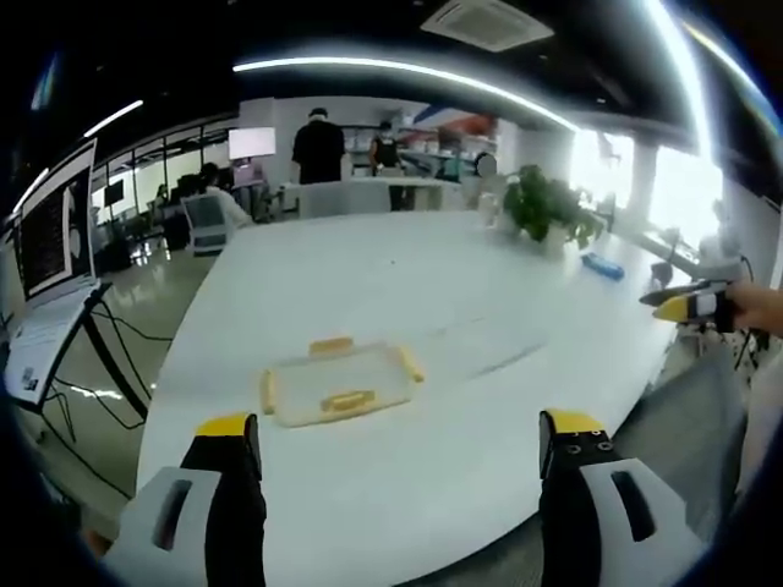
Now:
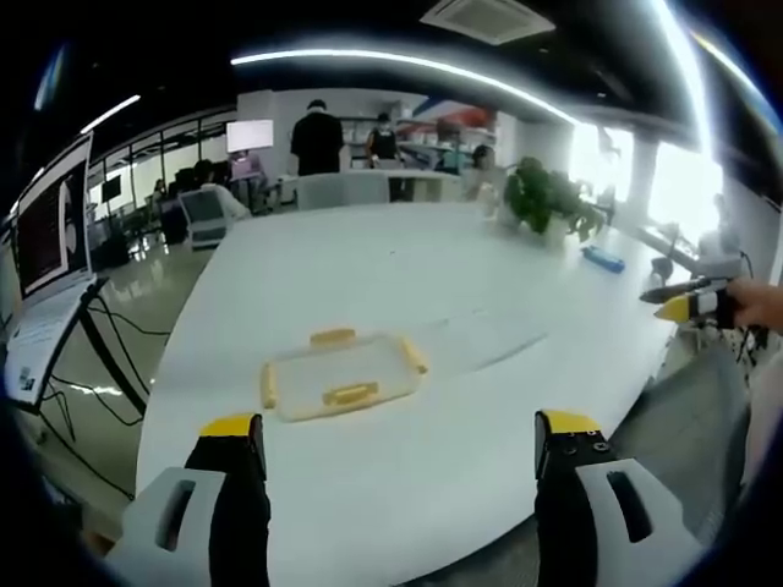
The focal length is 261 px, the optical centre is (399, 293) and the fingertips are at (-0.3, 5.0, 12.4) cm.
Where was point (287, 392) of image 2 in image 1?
[286, 398]
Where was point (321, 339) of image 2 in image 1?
[319, 347]
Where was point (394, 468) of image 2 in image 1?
[390, 474]
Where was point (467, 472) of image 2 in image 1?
[464, 478]
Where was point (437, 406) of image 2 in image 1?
[433, 414]
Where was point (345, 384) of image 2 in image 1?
[342, 391]
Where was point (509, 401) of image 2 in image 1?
[508, 408]
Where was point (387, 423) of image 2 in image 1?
[384, 430]
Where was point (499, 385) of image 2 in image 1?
[497, 393]
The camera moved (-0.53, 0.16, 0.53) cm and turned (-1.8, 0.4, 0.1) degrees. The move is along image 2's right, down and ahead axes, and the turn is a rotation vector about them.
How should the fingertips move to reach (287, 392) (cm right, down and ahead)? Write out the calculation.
In image 1: (286, 398)
Lens distortion: too large to triangulate
Depth by eye ≈ 27.5 cm
Right of the camera ≈ -13.3 cm
Down from the camera ≈ 11.8 cm
From the fingertips = (right, down, depth) - fingertips = (-13.3, 11.8, 27.5) - (-0.3, 5.0, 12.4) = (-13.0, 6.8, 15.1) cm
Between the fingers? no
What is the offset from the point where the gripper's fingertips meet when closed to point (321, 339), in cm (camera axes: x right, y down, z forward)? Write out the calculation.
In image 1: (319, 347)
Lens distortion: small
Corrected for the turn = (319, 347) rotated by (1.8, -0.4, -0.1) degrees = (318, 339)
Shift in x = 318 - 321 = -3 px, too small to triangulate
Depth by eye ≈ 32.5 cm
Right of the camera ≈ -10.2 cm
Down from the camera ≈ 5.9 cm
From the fingertips = (right, down, depth) - fingertips = (-10.2, 5.9, 32.5) - (-0.3, 5.0, 12.4) = (-9.9, 0.9, 20.1) cm
Between the fingers? no
